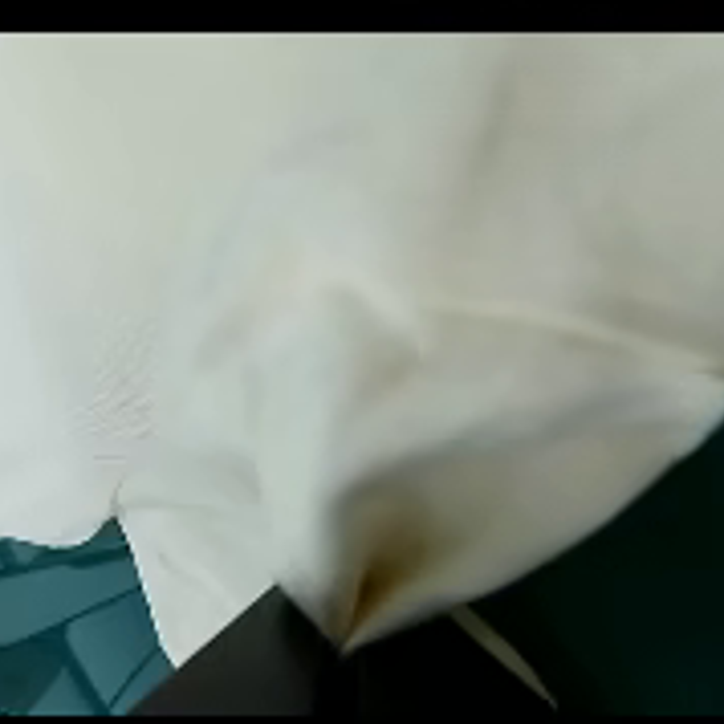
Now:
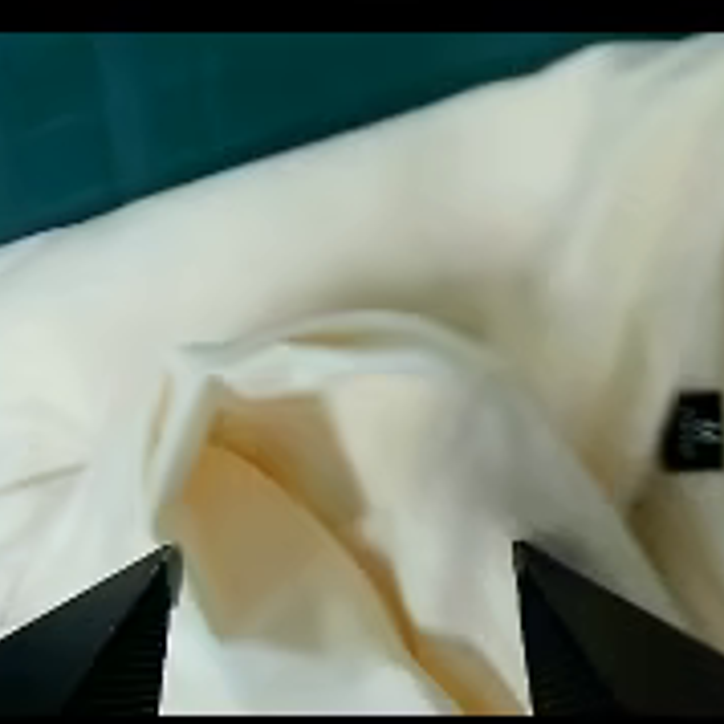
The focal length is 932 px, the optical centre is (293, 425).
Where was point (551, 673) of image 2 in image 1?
on the gripper
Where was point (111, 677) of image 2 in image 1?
on the gripper
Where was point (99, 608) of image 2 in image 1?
on the gripper
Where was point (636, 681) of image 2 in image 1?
on the gripper
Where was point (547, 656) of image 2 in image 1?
on the gripper
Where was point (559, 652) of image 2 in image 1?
on the gripper
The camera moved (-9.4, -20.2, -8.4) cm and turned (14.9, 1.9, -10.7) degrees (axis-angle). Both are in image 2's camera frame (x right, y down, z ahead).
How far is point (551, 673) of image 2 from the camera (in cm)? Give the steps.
In image 1: it moves with the camera, so can't triangulate
Estimated depth ≈ 14.3 cm
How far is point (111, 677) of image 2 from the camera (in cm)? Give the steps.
In image 1: it moves with the camera, so can't triangulate
Estimated depth ≈ 13.5 cm
